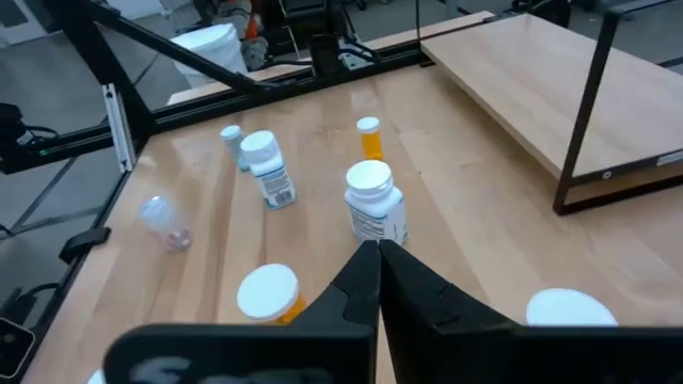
If detections are sorted by top-left-origin y in descending order, which comes first, the white cap at (269, 287) or the small orange bottle at (368, 123)?

the white cap

Which direction word would mislead someone about where the white cap at (269, 287) is relative to the white bottle at (374, 197), right or left?

right

To make the small pale blue bottle at (231, 133) bump the white bottle at (374, 197) by a sideways shove, should the shove go leftward or rightward, as the camera sees it?

rightward

Suppose another picture is butted against this photo's left edge. Is the small pale blue bottle at (231, 133) nearer that shared border than the opposite edge?

yes

